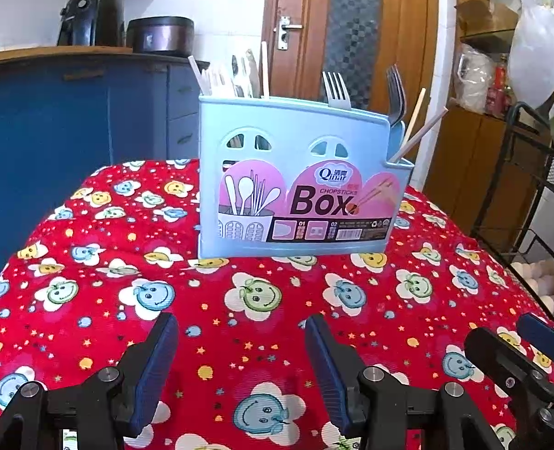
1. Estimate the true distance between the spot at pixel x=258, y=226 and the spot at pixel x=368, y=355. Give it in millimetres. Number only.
128
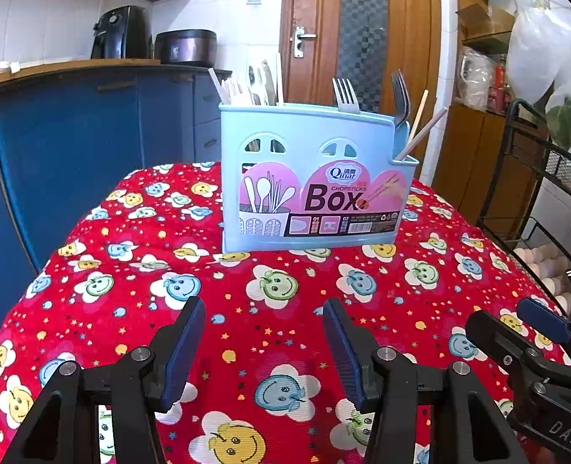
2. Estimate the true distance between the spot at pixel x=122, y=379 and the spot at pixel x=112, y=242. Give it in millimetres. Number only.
240
